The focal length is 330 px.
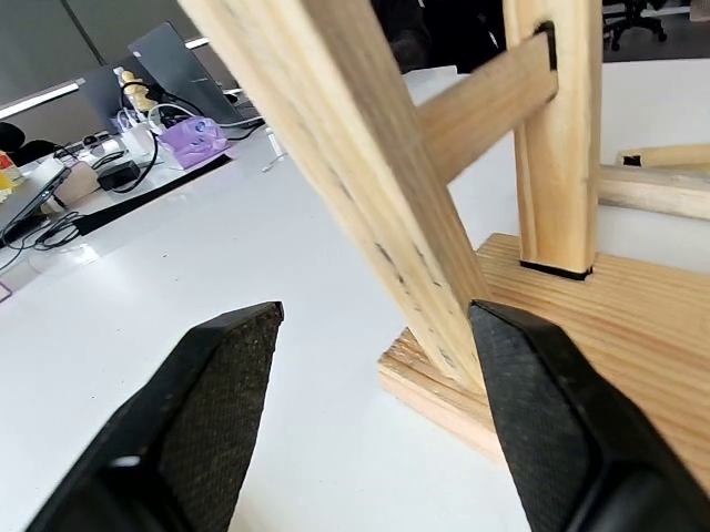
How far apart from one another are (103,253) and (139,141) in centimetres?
43.8

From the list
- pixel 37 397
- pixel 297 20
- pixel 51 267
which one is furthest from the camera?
pixel 51 267

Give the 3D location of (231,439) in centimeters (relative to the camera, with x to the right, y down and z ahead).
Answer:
(-2.7, 3.1, 6.9)

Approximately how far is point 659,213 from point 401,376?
0.242 m

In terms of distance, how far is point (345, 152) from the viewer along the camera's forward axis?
0.093 meters

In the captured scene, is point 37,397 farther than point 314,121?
Yes

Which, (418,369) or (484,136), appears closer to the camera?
(484,136)

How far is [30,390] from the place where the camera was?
0.286 meters

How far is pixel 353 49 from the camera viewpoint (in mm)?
81

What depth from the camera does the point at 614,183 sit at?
26.4cm

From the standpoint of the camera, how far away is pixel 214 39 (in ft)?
0.291

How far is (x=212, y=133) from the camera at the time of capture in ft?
2.316

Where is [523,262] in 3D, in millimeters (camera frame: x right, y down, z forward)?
(104, -16, 220)

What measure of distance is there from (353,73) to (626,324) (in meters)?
0.180

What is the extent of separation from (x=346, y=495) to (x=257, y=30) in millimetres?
183

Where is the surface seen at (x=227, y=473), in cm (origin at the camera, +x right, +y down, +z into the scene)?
(-2.7, 3.7, 6.7)

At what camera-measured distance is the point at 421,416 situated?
0.185 metres

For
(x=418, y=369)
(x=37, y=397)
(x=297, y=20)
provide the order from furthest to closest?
1. (x=37, y=397)
2. (x=418, y=369)
3. (x=297, y=20)

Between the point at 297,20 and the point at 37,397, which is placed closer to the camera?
the point at 297,20

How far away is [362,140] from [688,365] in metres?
0.175

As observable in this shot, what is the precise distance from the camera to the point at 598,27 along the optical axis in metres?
0.136

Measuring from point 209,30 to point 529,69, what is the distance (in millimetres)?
120

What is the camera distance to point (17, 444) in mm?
238
